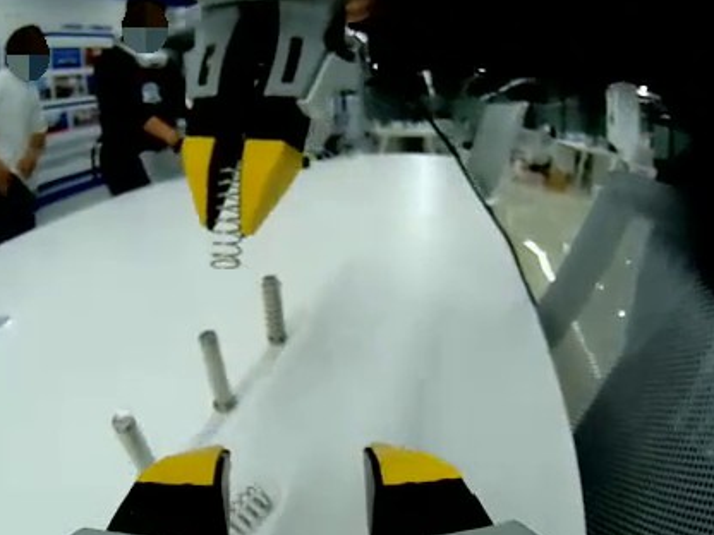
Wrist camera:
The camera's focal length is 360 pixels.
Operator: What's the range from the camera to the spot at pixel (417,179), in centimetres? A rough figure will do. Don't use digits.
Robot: one hundred one centimetres
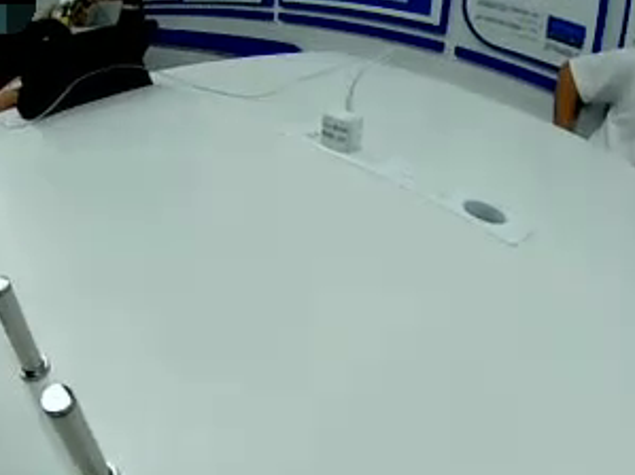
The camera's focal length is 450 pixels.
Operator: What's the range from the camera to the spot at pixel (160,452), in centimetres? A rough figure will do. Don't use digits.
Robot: sixteen centimetres
